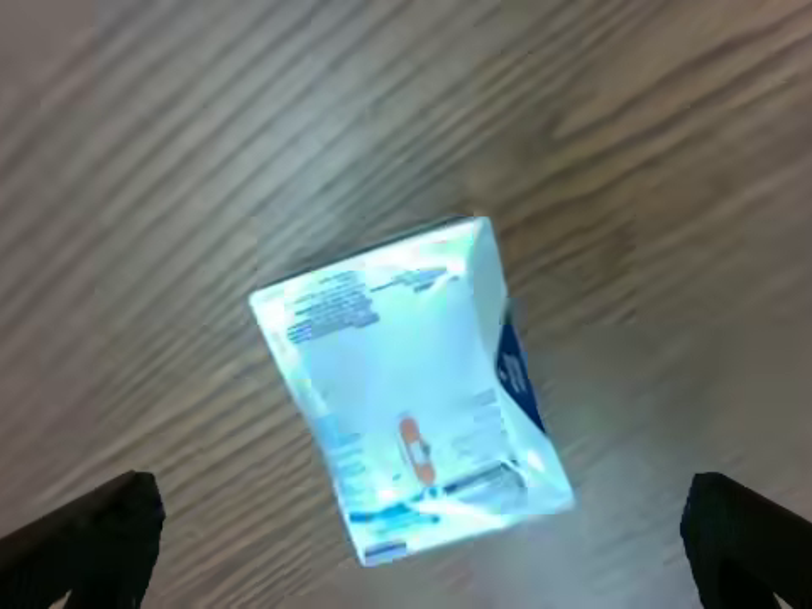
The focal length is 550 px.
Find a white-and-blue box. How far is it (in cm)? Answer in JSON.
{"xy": [405, 381], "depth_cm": 17.8}
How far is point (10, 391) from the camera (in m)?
0.23
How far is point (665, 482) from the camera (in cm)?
22.9
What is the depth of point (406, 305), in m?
0.17
